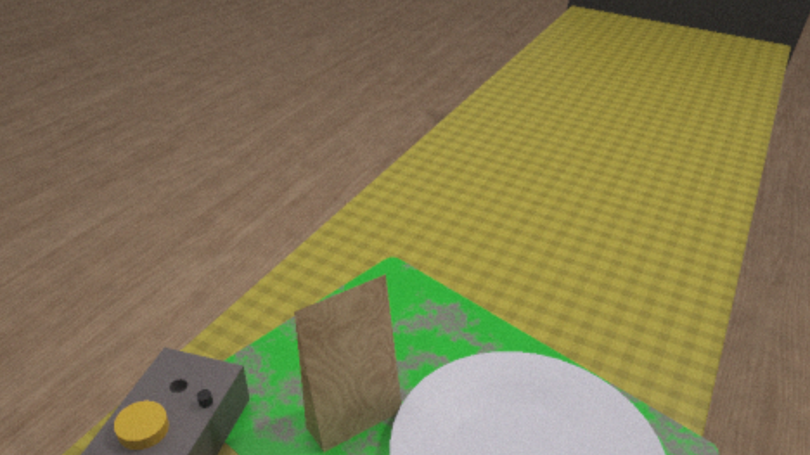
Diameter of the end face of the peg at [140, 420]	4.3 cm
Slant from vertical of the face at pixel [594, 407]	67 degrees
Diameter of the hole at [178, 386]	1.7 cm
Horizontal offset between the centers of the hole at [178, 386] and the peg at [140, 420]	5.3 cm
